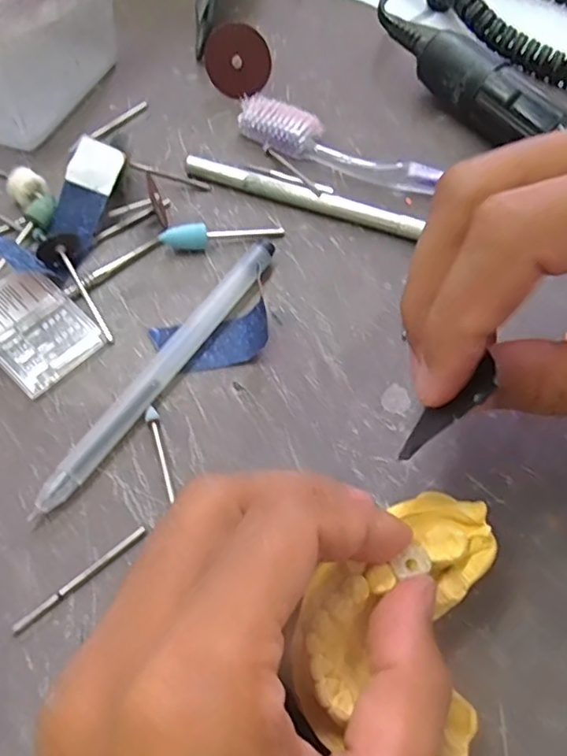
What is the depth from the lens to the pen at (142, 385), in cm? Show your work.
Edge pixels: (273, 245), (30, 519)
Real span parallel to the image plane ≈ 12.9 cm
Apparent span = sqrt((273 - 30)^2 + (519 - 245)^2) = 366 px
Focal length ≈ 580 px
Depth = focal length * real span / apparent span = 580 * 12.9 / 366 = 20.4 cm
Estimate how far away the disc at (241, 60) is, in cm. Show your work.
Edge pixels: (237, 22), (237, 99)
Real span parallel to the image plane ≈ 3.7 cm
Apparent span = 99 - 22 = 77 px
Depth = focal length * real span / apparent span = 580 * 3.7 / 77 = 27.9 cm
